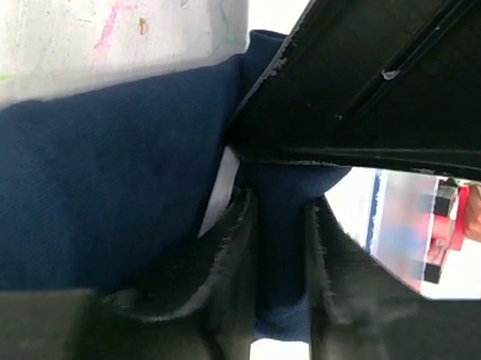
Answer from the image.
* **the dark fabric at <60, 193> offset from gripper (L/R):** Left 34 millimeters.
